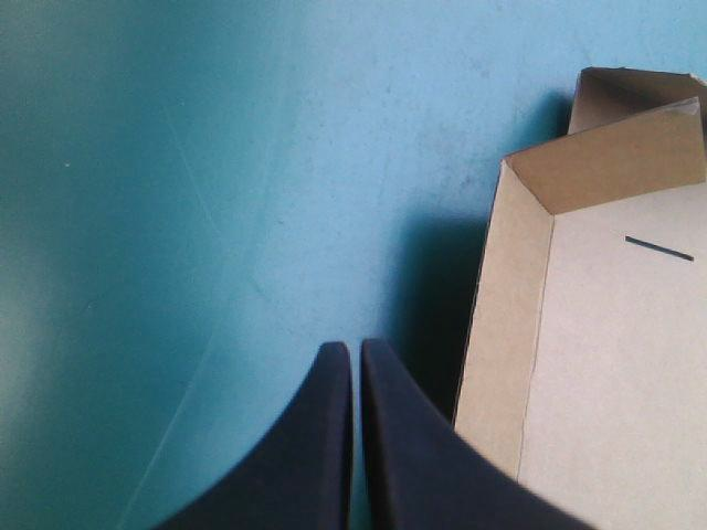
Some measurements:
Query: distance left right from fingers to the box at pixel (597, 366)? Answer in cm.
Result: 16.5 centimeters to the right
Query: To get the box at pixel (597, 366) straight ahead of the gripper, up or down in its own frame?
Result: down
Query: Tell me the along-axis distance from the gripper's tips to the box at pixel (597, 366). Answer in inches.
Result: around 8.3 inches
